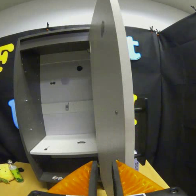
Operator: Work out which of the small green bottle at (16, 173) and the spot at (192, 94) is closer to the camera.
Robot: the small green bottle at (16, 173)
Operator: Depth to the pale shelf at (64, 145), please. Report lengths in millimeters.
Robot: about 582 millimeters
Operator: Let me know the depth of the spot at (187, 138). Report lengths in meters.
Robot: about 0.788 meters
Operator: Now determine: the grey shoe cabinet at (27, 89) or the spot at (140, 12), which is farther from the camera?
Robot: the spot at (140, 12)
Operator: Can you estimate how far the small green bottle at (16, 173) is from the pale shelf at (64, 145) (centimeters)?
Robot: about 41.9 centimeters
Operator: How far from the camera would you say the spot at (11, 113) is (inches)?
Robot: about 34.3 inches
